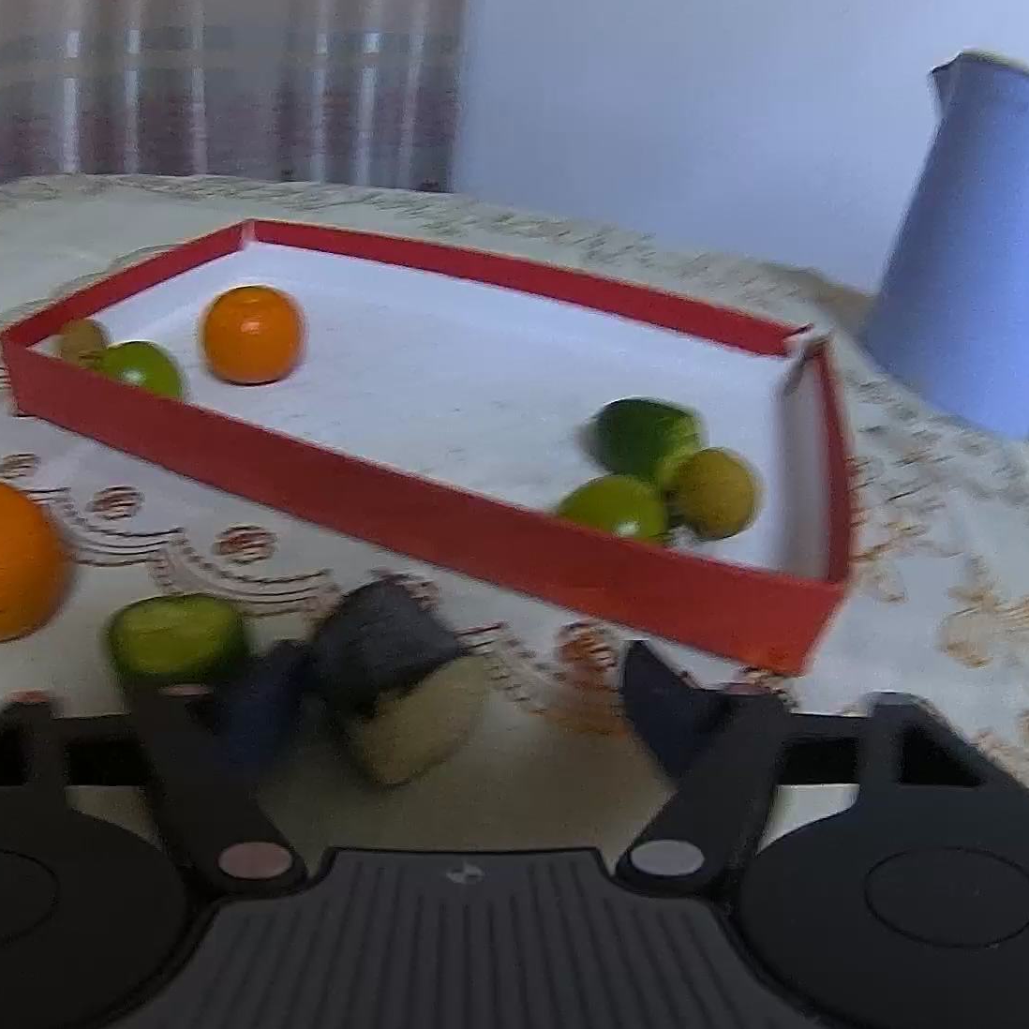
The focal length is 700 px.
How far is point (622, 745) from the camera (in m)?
0.156
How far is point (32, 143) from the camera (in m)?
0.729
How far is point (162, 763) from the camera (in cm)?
7.0
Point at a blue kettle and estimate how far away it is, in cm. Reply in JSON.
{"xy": [981, 317], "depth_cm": 31.7}
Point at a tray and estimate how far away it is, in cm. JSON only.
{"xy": [424, 431], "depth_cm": 25.9}
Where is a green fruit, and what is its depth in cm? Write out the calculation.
Position in the image: (648, 439)
Opposite edges: (595, 419), (690, 455)
Size in pixels = √((690 - 595)² + (455 - 419)²) = 102 px
Actual size ≈ 3.5 cm
Distance = focal length · actual size / size in pixels = 700 · 3.5 / 102 = 24.0 cm
